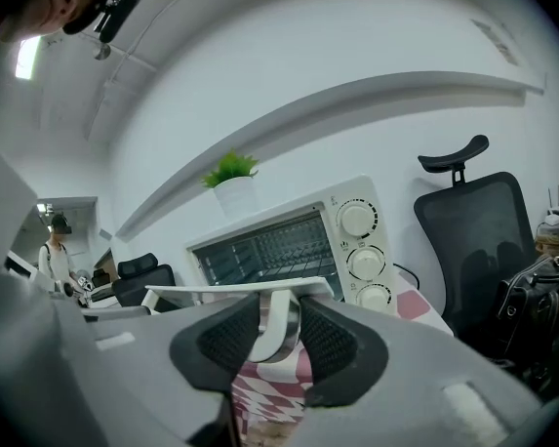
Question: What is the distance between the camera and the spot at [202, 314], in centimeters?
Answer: ~7.0 cm

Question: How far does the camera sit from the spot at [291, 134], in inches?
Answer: ~27.9 in

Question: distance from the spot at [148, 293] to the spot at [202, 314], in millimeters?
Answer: ~195 mm

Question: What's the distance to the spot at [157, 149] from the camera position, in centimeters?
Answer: ~87.9 cm

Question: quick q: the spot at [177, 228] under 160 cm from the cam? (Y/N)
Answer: Y

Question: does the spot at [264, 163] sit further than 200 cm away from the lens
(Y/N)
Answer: N

